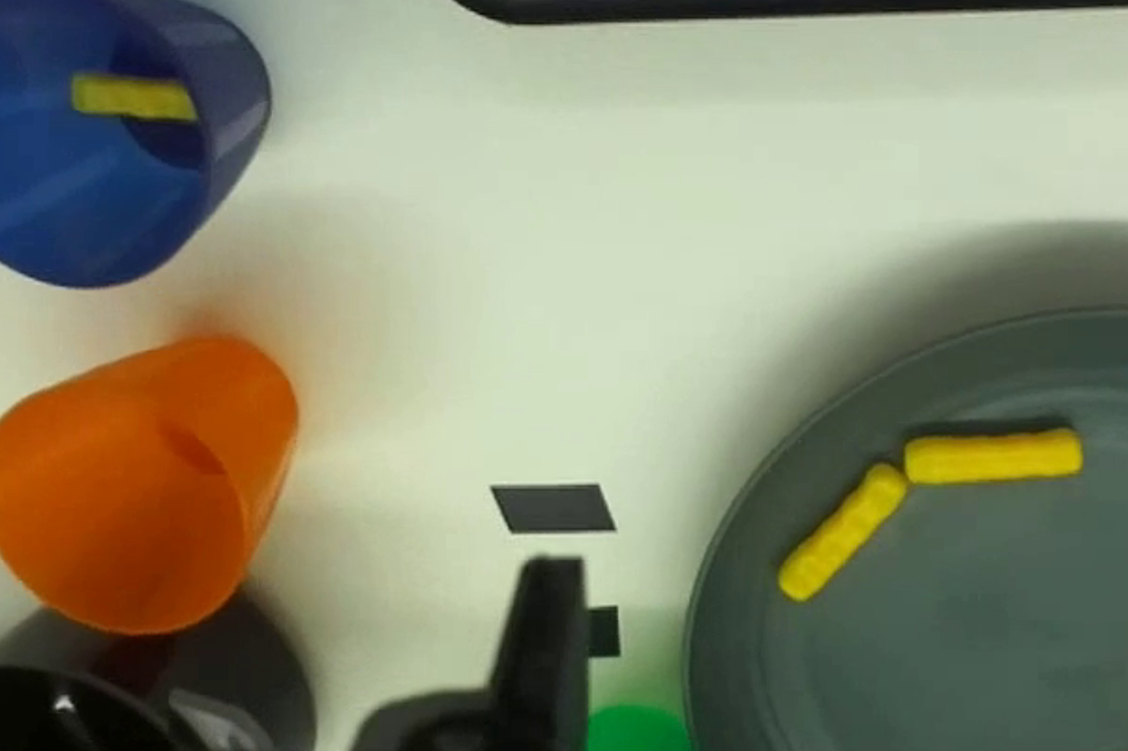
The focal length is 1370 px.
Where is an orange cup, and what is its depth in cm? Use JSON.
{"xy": [132, 459], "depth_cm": 44.6}
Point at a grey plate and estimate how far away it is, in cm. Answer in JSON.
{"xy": [915, 708], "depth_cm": 47.3}
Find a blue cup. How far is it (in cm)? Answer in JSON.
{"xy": [83, 193], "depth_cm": 39.9}
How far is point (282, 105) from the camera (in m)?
0.418
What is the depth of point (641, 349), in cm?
43.7
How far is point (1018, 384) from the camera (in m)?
0.418
